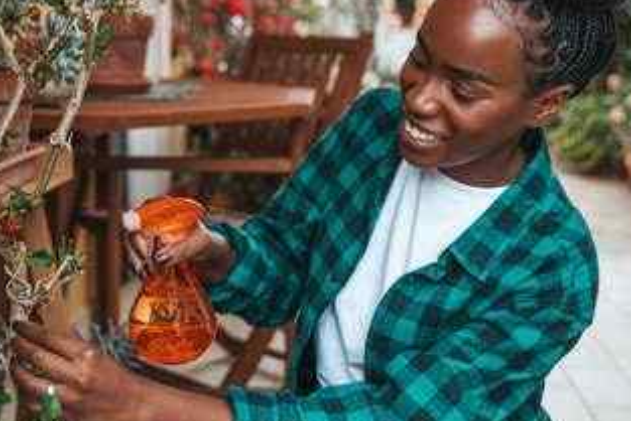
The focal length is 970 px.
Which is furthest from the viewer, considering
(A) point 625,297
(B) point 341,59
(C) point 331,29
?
(C) point 331,29

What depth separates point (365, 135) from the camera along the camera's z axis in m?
1.39

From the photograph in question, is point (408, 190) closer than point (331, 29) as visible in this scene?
Yes

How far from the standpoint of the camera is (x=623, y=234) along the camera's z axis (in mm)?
5772

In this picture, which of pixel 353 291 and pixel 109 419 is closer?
pixel 109 419

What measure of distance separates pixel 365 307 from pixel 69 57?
495 millimetres

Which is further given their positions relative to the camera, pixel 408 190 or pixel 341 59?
pixel 341 59

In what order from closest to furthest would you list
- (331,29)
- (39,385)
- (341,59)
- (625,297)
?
(39,385) → (341,59) → (625,297) → (331,29)

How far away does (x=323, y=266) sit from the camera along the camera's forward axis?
134 cm

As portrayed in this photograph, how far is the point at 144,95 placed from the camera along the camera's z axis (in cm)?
238

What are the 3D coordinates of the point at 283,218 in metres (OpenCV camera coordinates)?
(-0.05, 0.01, 1.43)

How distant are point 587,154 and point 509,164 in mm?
7264

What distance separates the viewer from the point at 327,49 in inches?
125

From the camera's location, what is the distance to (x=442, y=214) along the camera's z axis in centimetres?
128

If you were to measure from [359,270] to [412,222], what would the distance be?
0.09 m

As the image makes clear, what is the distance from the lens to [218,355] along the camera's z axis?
128 inches

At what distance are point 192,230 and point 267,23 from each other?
4.23 m

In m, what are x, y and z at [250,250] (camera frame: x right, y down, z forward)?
(-0.09, 0.05, 1.33)

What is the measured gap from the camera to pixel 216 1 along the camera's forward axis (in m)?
4.82

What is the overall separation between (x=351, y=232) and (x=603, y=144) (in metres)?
7.24

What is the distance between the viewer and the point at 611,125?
803 cm

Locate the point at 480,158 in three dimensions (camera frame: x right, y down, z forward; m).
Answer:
(0.21, -0.07, 1.25)

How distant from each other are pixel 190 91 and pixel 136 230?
150 cm
